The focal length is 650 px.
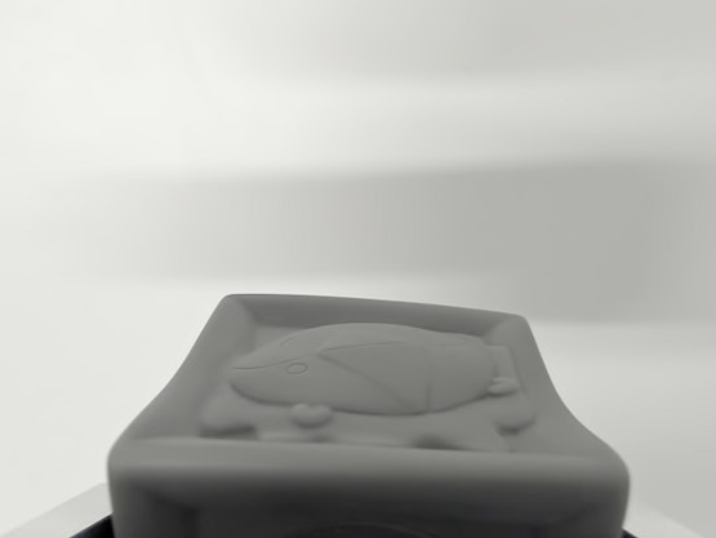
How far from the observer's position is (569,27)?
223mm

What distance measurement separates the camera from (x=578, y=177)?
23.7 centimetres

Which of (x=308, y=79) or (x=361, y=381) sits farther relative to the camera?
(x=308, y=79)

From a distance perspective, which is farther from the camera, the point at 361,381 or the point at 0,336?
the point at 0,336

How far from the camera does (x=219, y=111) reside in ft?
0.776

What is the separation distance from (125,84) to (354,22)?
84 millimetres

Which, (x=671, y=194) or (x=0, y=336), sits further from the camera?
(x=0, y=336)

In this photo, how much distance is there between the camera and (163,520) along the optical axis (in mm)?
75

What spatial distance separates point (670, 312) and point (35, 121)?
0.809ft

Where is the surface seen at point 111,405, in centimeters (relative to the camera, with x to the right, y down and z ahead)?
(-10.1, 5.6, 27.1)

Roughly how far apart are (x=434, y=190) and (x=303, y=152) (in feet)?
0.163

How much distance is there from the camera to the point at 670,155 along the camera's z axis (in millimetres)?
234

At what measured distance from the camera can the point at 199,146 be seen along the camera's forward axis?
24.0cm

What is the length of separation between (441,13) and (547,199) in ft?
0.248

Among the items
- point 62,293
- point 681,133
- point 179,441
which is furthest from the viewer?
point 62,293

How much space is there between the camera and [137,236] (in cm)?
25.1

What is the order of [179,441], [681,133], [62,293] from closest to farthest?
[179,441], [681,133], [62,293]

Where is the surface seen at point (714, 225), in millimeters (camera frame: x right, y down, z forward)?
(131, -16, 240)

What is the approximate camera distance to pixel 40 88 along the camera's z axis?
0.778 ft

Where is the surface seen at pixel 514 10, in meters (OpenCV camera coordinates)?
(0.053, -0.088, 0.223)

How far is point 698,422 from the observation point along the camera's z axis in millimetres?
263

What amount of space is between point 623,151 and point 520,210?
41 mm

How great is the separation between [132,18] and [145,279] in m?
0.094
